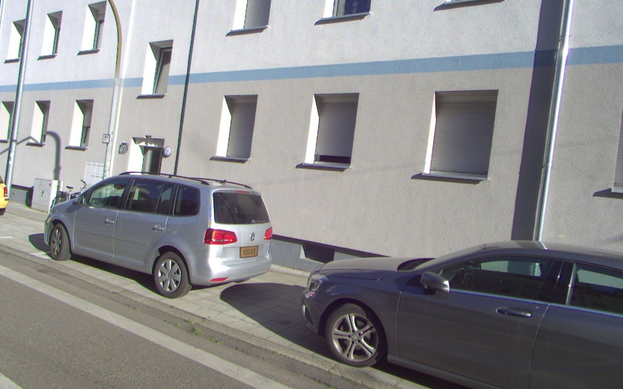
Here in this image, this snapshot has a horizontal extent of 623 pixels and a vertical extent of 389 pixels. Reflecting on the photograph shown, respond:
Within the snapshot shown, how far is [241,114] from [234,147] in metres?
0.81

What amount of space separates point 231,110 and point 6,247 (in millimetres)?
5562

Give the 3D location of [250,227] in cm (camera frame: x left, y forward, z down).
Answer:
(90, 584, 47)

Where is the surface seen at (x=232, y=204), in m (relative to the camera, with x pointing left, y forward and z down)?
(1.34, 6.79, 0.17)

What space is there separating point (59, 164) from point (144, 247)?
9.60 m

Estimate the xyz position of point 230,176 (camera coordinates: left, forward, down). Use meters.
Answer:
(1.93, 9.55, -0.42)

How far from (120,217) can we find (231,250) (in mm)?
1867

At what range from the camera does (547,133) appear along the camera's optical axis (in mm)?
6593

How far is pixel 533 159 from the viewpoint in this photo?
6651 mm

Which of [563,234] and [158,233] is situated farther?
[563,234]

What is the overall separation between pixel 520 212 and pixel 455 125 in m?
1.93

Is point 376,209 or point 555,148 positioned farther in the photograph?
point 376,209

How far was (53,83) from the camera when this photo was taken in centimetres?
1365

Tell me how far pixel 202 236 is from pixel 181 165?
5.52 metres

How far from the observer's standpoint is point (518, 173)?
673 centimetres

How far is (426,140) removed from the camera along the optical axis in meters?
7.50

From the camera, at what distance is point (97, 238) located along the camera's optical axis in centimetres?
618

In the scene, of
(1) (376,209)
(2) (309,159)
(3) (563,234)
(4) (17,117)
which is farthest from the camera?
(4) (17,117)

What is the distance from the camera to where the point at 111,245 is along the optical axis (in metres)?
6.02

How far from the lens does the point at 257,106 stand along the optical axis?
9.59m

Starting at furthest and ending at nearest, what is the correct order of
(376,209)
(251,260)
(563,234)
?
(376,209) > (563,234) > (251,260)

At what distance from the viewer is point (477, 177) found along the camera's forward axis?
7401 mm

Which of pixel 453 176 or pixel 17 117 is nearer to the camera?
pixel 453 176
